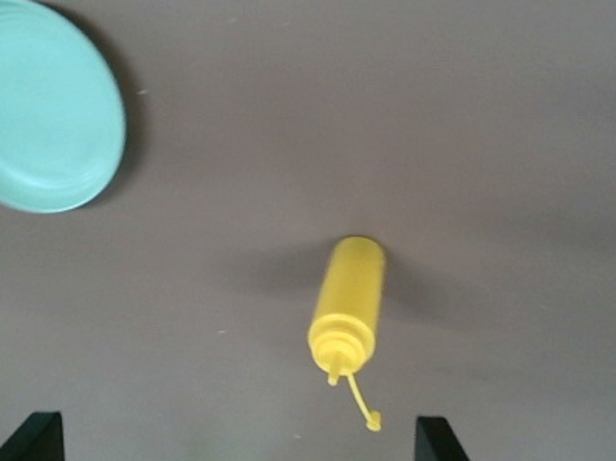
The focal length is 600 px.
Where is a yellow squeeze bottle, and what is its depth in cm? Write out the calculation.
Pixel: (349, 302)
Opposite edges: (308, 331), (376, 334)
Size in the image = sqrt((376 - 308)^2 + (334 - 331)^2) = 68 px
Actual size ≈ 4.8 cm
Depth = focal length * actual size / size in the image = 600 * 4.8 / 68 = 42.4 cm
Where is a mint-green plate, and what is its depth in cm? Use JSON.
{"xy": [22, 102], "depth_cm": 55.6}
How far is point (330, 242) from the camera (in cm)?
55.5
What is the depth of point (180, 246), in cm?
59.3
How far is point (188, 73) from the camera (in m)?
0.52
